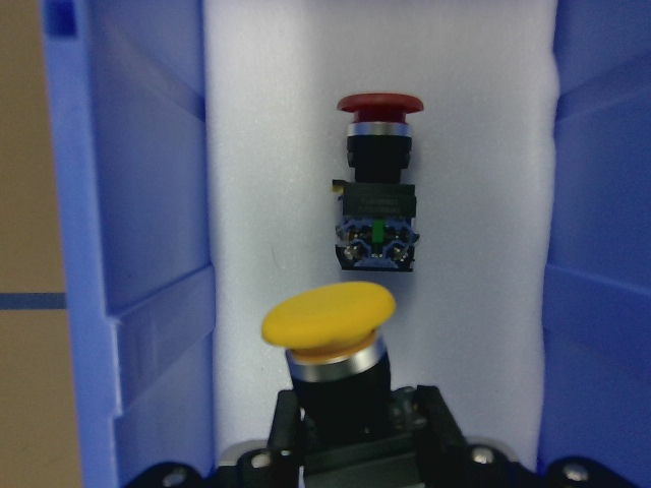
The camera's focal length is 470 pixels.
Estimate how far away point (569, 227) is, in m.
0.221
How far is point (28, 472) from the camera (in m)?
0.280
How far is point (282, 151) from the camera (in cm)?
23.6
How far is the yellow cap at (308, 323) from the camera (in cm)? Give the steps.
Real span: about 4.2 cm
Edges: (262, 335), (394, 303)
Span in pixels = sqrt((394 - 262)^2 + (335 - 303)^2) = 136 px
Depth = focal length * real span / span in pixels = 470 * 4.2 / 136 = 14.5 cm
